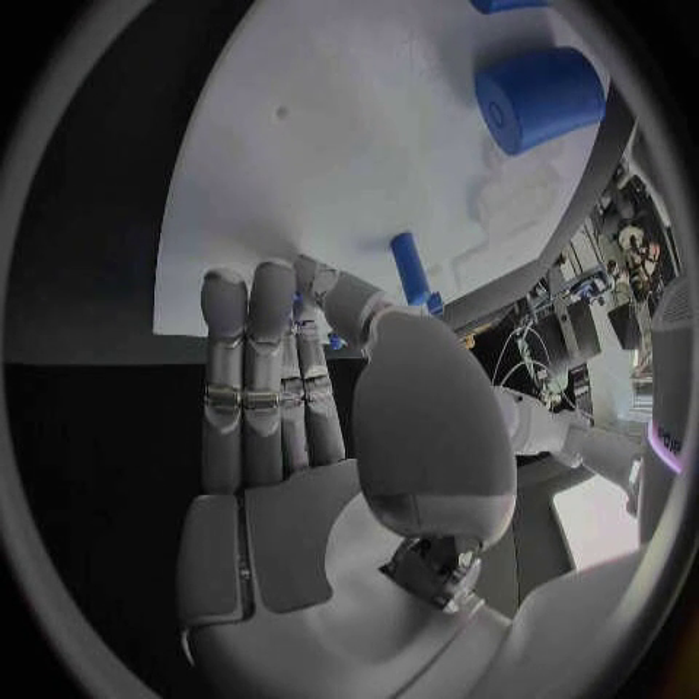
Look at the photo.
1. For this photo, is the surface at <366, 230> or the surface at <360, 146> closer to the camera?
The surface at <360, 146>
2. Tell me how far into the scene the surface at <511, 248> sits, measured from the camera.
180 mm
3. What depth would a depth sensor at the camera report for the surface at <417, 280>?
113 mm
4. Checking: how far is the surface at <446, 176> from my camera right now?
91 mm
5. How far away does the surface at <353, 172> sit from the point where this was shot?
80 mm
